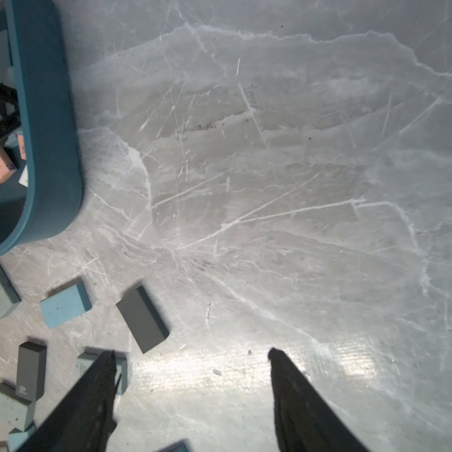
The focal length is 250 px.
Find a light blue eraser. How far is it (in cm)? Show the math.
Pixel: (69, 303)
Opposite edges: (43, 316), (87, 294)
Size in pixels = sqrt((87 - 43)**2 + (316 - 294)**2) = 49 px
Actual size ~ 4.7 cm
Depth = focal length * actual size / size in pixels = 250 * 4.7 / 49 = 24.0 cm
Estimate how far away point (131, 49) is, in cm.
21.8
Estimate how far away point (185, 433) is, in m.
0.21
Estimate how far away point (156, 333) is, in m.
0.20
